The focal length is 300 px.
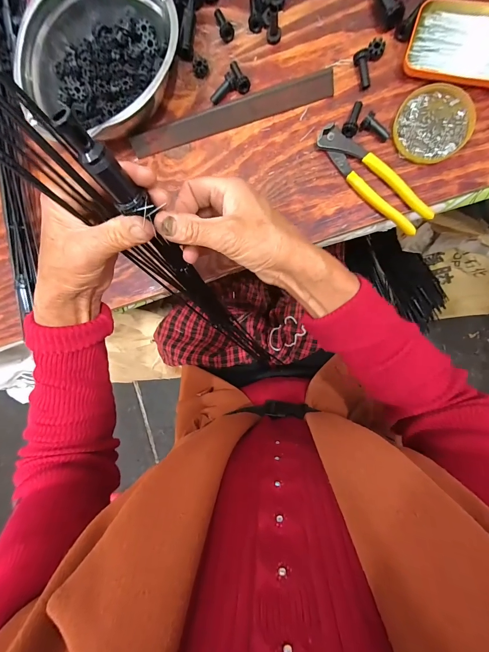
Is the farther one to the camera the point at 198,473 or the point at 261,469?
the point at 261,469

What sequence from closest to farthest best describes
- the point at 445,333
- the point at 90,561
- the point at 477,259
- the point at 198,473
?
1. the point at 90,561
2. the point at 198,473
3. the point at 477,259
4. the point at 445,333

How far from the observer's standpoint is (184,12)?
1.220 ft

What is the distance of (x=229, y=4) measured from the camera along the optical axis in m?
0.383

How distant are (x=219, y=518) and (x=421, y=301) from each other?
1079 mm

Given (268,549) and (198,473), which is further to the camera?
(198,473)

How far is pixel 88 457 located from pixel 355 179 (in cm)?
42.8

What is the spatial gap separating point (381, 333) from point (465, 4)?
1.302 feet

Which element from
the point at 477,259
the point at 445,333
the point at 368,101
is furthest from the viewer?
the point at 445,333

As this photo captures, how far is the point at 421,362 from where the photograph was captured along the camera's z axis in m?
0.257

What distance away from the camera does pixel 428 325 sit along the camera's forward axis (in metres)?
1.048

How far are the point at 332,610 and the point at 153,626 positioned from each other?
8.2cm

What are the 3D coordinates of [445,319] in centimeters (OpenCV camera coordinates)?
(71.1, -2.4, 104.3)

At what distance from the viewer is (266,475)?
226mm

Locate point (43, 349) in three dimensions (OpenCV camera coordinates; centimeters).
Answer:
(-18.6, 2.2, 27.3)

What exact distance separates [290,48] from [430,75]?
17.2 centimetres

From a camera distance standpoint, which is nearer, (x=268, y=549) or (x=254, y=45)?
(x=268, y=549)

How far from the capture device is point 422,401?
258 mm

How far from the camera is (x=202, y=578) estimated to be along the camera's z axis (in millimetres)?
157

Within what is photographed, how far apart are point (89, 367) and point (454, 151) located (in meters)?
0.477

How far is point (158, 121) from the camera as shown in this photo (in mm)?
402

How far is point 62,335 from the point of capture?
10.56 inches

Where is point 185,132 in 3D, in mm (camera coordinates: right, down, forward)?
(-78, -257, 393)
